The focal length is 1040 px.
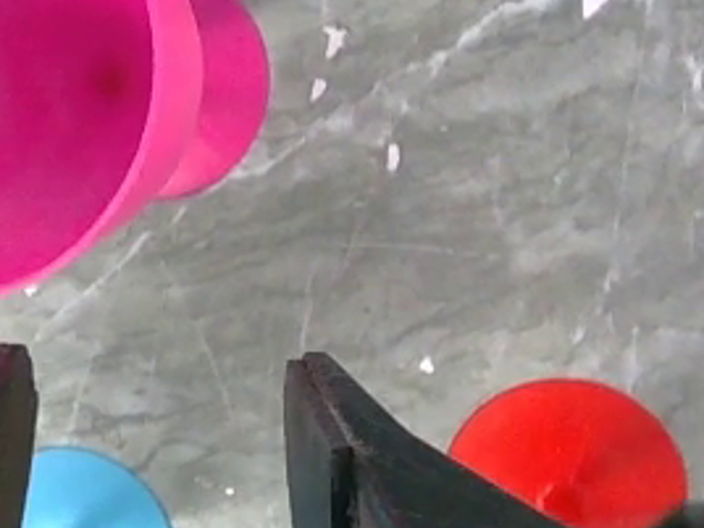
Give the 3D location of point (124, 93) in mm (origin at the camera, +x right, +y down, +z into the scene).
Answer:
(-65, -49, 287)

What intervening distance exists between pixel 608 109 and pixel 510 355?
8.1 centimetres

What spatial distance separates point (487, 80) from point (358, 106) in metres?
0.040

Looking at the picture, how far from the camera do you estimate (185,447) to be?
0.347 meters

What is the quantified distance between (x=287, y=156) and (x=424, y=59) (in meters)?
0.052

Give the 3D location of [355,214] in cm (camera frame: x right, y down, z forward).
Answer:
(0.0, -1.6, 33.2)

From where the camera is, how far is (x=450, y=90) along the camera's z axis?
0.324 m

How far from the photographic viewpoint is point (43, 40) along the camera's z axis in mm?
251

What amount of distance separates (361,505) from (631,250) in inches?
10.00

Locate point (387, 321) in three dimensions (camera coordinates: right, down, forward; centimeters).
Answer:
(1.0, 1.8, 33.7)

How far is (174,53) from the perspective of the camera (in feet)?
0.617

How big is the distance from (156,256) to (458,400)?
4.26 inches

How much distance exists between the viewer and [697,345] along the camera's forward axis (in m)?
0.333

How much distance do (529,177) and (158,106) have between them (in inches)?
6.88

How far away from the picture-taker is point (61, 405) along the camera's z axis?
347 mm

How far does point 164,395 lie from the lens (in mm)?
345

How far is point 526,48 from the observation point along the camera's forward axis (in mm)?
322

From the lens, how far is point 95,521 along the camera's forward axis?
1.149ft
